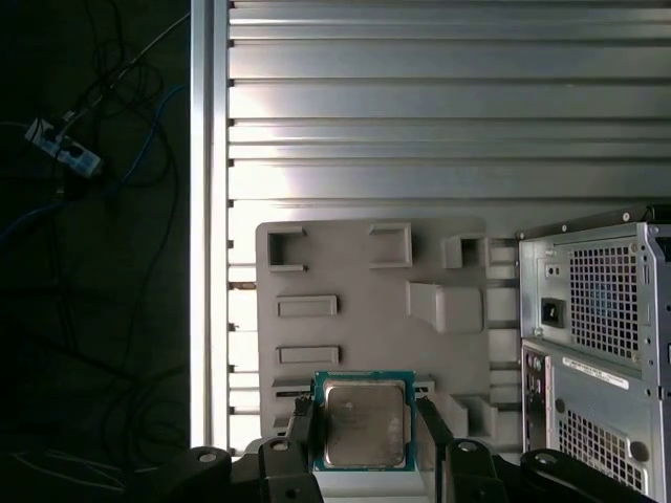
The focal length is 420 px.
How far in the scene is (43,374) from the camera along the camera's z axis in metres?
1.230

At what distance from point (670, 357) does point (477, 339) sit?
6.89 inches

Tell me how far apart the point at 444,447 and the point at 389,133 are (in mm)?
338

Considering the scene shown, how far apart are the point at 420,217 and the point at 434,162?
0.055 m

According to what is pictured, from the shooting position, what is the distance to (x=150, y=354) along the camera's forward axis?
122.9cm

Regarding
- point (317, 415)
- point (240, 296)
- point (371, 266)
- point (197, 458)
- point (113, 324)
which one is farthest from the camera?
point (113, 324)

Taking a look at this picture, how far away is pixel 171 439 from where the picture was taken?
1.227 meters

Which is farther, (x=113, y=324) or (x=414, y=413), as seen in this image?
(x=113, y=324)

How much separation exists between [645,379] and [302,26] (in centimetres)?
40.4

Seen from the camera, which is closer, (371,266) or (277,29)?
(371,266)

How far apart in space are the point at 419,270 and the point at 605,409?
0.179 metres

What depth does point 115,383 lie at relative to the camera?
1.229m

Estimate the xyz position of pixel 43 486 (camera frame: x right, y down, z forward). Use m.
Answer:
(-0.871, 0.683, 1.234)

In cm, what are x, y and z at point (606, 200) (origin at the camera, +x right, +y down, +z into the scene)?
(26.6, -5.7, 40.0)

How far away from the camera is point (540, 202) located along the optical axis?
401 mm

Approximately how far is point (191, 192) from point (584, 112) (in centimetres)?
39.2

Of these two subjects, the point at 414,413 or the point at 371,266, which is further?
the point at 371,266

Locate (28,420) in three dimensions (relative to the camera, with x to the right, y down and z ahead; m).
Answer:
(-0.915, 0.484, 1.233)

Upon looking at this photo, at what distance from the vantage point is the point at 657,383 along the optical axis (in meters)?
0.226

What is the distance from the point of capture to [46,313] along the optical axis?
1228 millimetres

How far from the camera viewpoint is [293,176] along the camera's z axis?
0.404 metres

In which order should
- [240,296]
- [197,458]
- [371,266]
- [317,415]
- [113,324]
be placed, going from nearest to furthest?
[197,458], [317,415], [371,266], [240,296], [113,324]

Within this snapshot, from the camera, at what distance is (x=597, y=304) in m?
0.300
